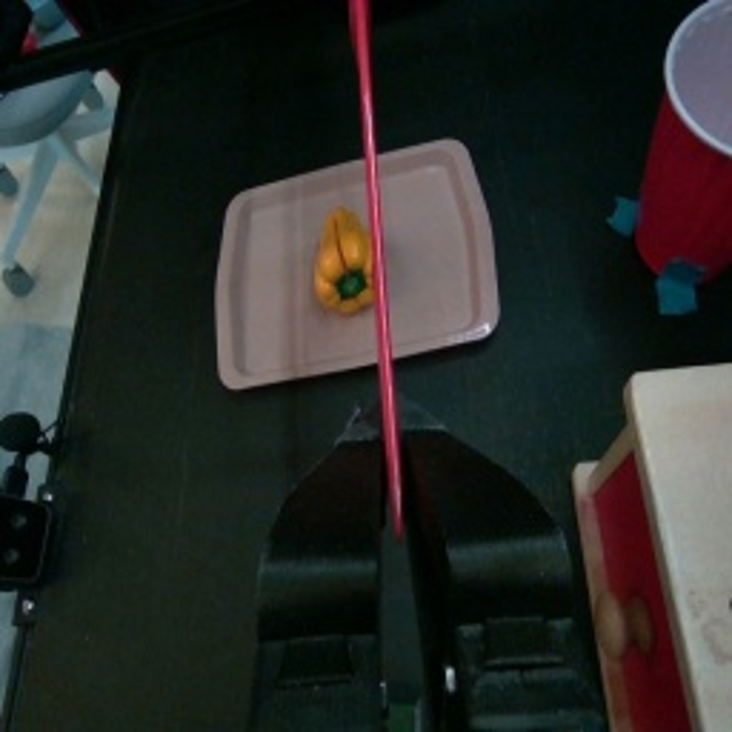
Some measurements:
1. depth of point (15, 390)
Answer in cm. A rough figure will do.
About 53 cm.
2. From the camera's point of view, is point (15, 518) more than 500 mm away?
No.
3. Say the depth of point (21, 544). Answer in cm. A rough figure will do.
About 31 cm.
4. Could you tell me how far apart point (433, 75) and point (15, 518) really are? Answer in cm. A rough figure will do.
About 45 cm.
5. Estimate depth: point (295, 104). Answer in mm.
About 458 mm.
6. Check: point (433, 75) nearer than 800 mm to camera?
Yes.
